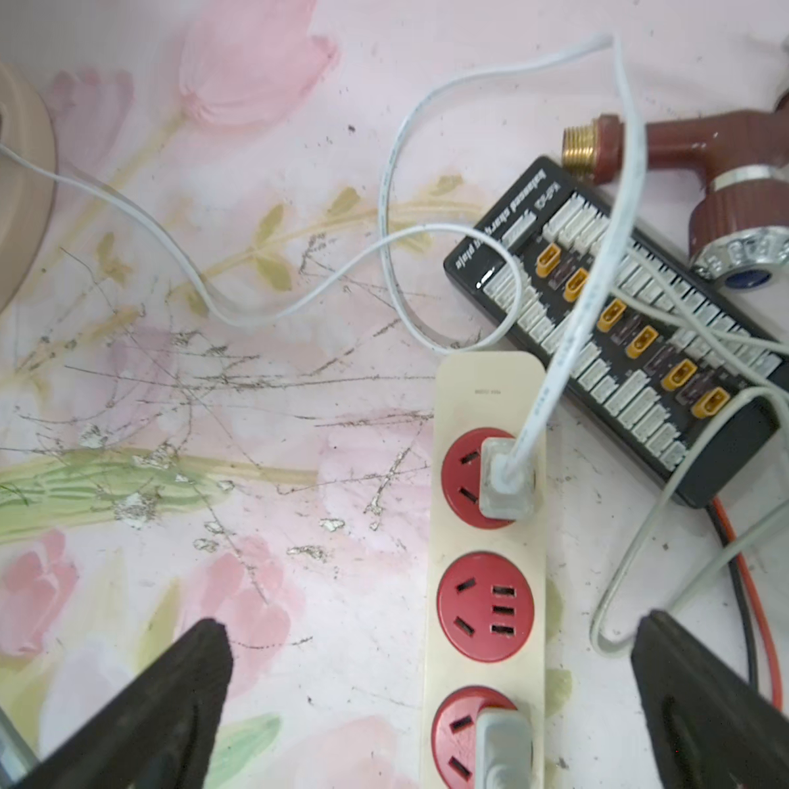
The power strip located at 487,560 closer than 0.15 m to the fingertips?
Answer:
Yes
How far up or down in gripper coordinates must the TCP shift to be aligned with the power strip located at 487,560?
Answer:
0.045 m down
